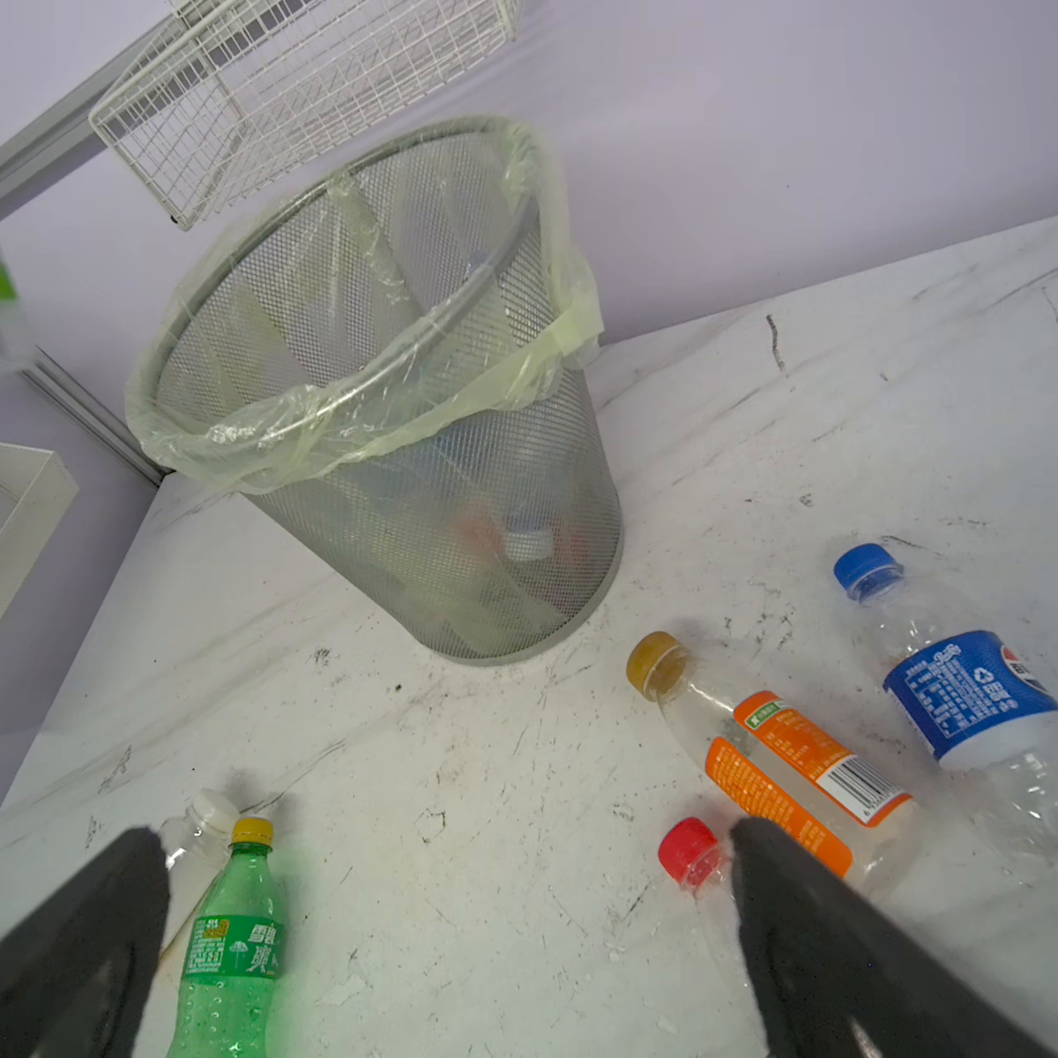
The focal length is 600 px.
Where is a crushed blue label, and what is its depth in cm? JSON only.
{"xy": [964, 685], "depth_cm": 28.4}
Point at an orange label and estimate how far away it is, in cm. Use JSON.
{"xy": [729, 765], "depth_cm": 31.6}
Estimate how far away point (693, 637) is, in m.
0.415
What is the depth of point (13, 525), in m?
0.610
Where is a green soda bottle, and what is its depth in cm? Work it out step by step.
Pixel: (235, 942)
Endpoints: (191, 934), (279, 949)
Size in the image = √((279 − 191)² + (949 − 934)²) = 89 px
Physical size ≈ 5.8 cm
Distance from the camera = focal length × physical size / size in the image = 600 × 5.8 / 89 = 39.1 cm
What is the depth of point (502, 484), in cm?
33.0
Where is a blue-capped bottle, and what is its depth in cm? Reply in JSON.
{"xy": [1035, 777], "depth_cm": 25.8}
